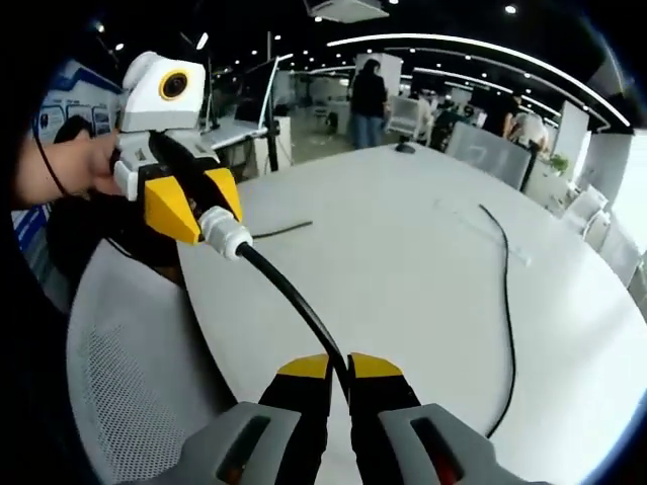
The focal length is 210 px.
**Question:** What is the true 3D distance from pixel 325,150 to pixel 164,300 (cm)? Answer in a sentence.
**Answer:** The vector from pixel 325,150 to pixel 164,300 has a length of 335.5 cm.

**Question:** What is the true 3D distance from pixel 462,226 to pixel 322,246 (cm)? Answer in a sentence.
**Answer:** The vector from pixel 462,226 to pixel 322,246 has a length of 34.3 cm.

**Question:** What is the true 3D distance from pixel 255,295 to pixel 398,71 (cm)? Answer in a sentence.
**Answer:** The vector from pixel 255,295 to pixel 398,71 has a length of 579.0 cm.

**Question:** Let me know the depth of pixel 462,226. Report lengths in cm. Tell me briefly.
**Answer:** Pixel 462,226 sits 44.0 cm from the camera.

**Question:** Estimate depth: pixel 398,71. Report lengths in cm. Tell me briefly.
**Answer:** The camera's distance to pixel 398,71 comes out to 373.8 cm.

